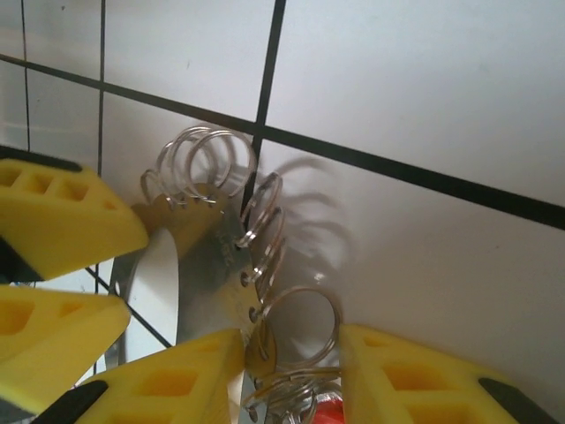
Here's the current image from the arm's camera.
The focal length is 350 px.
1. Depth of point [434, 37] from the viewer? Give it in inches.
I'd say 2.8 in.
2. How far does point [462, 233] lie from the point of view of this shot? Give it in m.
That's 0.072 m.
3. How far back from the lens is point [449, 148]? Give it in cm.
I'd estimate 7.2 cm.
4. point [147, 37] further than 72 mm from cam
yes
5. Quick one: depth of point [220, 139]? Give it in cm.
It's roughly 11.4 cm from the lens.
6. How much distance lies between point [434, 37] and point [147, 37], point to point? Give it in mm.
Roughly 107 mm in a straight line.
